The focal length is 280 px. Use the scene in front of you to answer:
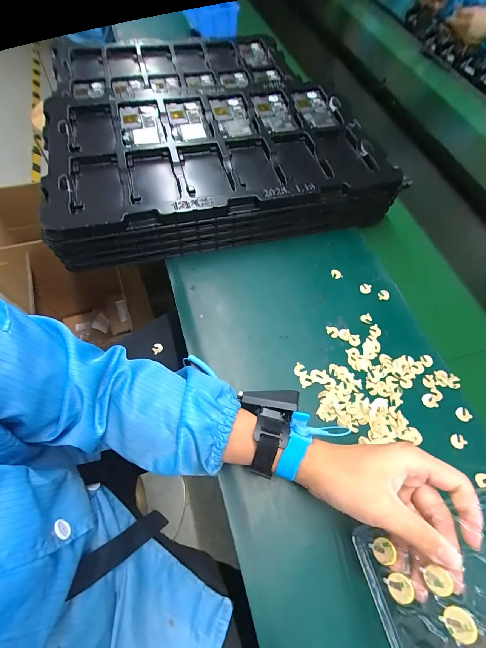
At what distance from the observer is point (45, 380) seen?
0.875 ft

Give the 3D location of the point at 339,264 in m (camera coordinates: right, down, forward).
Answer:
(0.166, -0.103, 0.490)

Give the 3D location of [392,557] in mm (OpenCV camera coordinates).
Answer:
(133, 208, 252)

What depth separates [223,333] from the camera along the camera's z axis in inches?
16.73

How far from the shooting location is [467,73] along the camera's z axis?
918 mm

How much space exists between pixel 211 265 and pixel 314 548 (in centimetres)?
41.0

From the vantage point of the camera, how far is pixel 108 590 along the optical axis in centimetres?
35.1

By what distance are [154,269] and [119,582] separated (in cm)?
94.3

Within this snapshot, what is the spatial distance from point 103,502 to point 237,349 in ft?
0.948

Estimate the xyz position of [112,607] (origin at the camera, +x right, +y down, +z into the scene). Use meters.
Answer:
(-0.164, 0.355, 0.355)

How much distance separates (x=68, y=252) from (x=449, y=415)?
581mm

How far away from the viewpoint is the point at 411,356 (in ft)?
1.372

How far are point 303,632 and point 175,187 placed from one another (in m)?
0.628

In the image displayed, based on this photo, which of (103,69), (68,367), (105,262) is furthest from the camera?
(103,69)

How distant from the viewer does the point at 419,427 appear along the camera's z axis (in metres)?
0.377

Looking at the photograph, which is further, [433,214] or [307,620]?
[433,214]

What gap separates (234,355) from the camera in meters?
0.412

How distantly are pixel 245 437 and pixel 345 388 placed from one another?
17.0cm

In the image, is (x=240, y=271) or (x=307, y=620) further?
(x=240, y=271)

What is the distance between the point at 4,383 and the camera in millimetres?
241

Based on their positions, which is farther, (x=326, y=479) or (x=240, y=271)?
(x=240, y=271)

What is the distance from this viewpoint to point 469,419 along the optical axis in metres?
0.384

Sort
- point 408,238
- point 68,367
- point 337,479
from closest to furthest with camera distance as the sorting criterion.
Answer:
point 337,479 < point 68,367 < point 408,238
